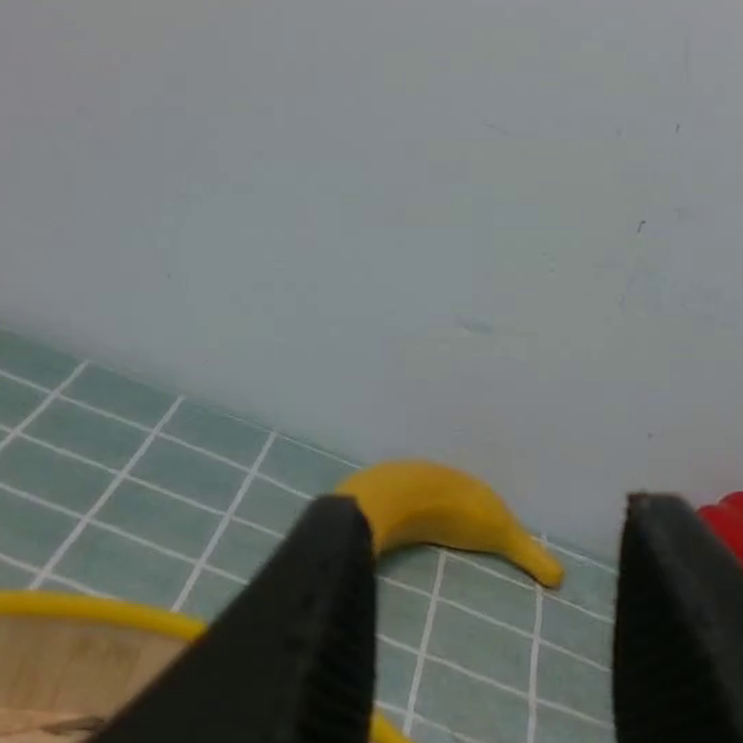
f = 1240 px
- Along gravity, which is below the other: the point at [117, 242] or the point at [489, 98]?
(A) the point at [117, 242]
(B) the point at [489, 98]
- (A)
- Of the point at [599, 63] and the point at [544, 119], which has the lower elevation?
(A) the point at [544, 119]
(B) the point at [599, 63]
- (A)
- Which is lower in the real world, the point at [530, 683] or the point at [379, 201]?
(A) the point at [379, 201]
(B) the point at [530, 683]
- (B)
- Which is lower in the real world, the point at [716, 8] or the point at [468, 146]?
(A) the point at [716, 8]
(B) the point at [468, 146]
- (B)
